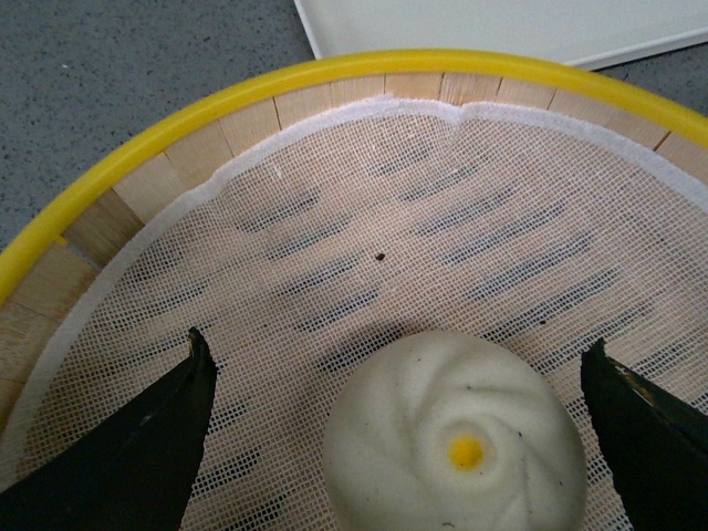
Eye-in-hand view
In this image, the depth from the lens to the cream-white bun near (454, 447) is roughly 7.9 centimeters.
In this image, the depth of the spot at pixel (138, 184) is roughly 12.1 centimeters.
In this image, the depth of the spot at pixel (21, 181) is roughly 19.8 centimeters.
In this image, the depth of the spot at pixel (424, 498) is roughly 7.7 centimeters.
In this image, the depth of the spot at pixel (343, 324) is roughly 13.1 centimeters.
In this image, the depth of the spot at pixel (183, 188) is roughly 13.2 centimeters.
